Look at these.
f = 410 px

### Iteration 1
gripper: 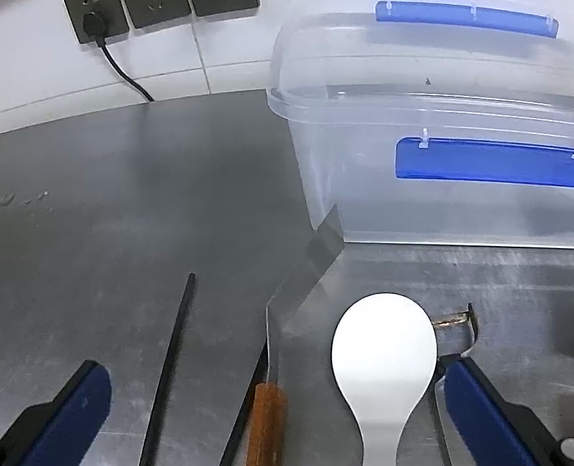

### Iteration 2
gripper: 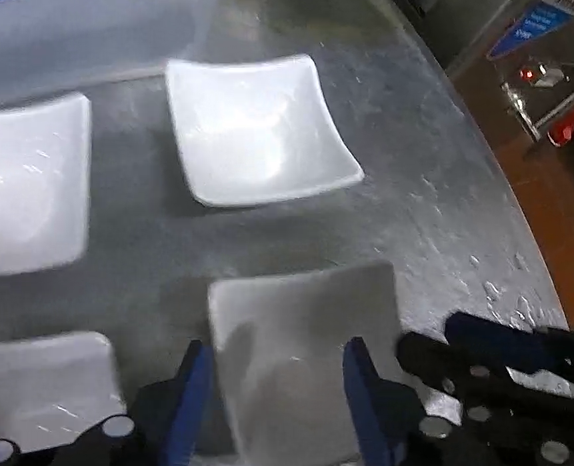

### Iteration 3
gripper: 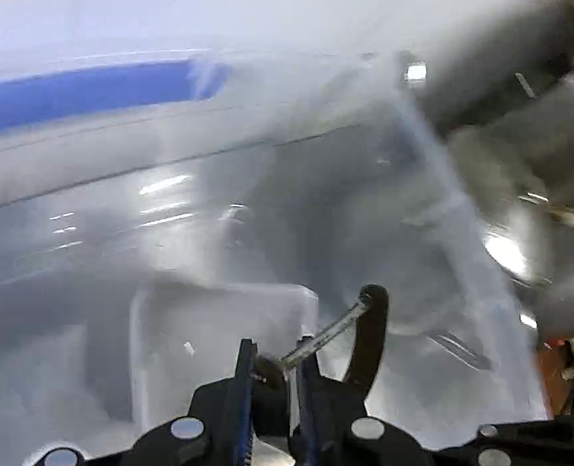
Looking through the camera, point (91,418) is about 7.6 inches away.
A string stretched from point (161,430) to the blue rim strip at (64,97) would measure 5.4 inches.
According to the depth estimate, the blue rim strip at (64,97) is 5.7 inches from the camera.
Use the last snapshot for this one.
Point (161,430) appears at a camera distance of 2.8 inches.
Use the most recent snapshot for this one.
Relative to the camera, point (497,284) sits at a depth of 7.2 inches.
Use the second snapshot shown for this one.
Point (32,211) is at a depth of 6.7 inches.
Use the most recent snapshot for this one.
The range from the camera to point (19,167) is 7.9 inches.
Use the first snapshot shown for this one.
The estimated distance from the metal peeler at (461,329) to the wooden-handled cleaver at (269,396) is 5.7 inches.
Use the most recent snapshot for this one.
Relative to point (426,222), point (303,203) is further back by 4.0 inches.
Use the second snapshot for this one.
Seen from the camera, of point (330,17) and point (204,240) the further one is point (330,17).
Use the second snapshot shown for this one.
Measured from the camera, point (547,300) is 10.0 inches away.
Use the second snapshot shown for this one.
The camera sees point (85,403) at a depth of 5.2 inches.
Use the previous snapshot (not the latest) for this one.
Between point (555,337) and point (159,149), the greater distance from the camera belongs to point (159,149).
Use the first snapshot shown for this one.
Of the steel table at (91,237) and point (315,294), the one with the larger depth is the steel table at (91,237).
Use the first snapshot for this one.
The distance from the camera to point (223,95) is 22.3 inches.
